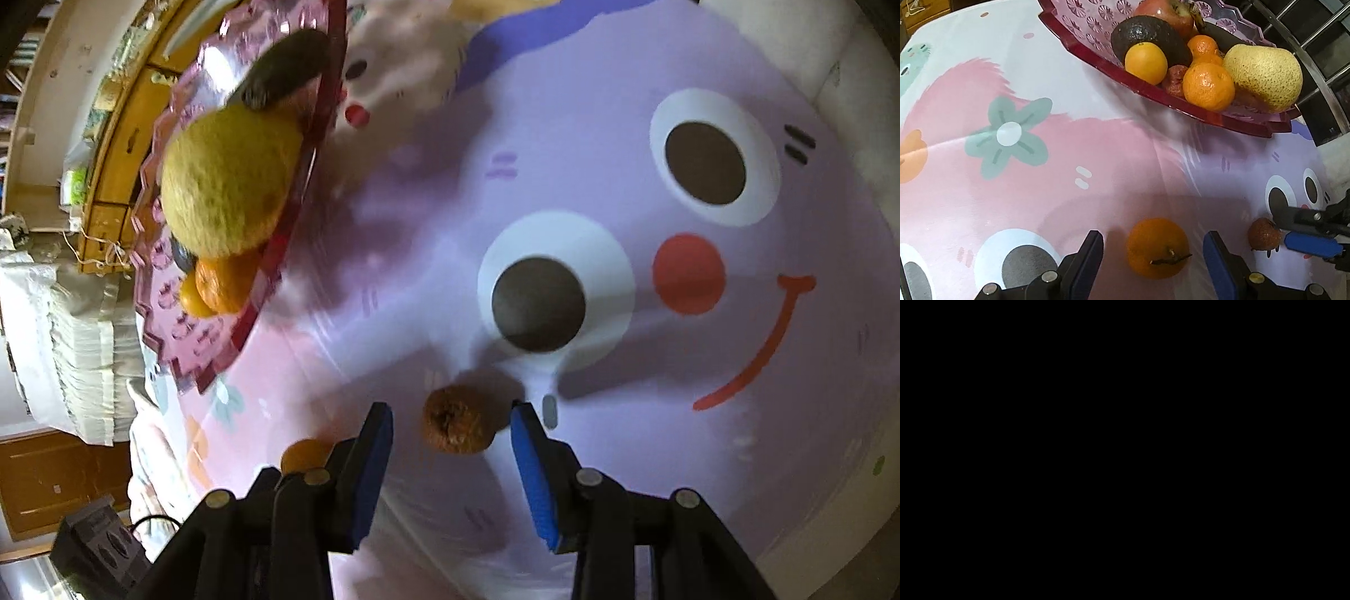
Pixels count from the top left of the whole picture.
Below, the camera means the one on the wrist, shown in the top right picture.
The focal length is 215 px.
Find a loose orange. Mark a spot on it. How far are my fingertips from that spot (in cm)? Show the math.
Where the fingertips would meet: at (1150, 237), depth ~ 13.1 cm
Loose orange: at (1157, 248), depth ~ 11.6 cm
Forward = object depth - fingertip depth = 11.6 - 13.1 = -1.5 cm
Right of the fingertips ~ 0.4 cm
Down from the fingertips ~ 0.2 cm
Total distance = sqrt(forward**2 + right**2 + down**2) = sqrt((-1.5)**2 + 0.4**2 + 0.2**2) = 1.6 cm
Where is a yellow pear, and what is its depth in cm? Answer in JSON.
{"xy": [1264, 76], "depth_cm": 12.6}
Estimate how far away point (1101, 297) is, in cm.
12.4
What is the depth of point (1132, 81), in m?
0.097
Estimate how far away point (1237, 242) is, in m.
0.175
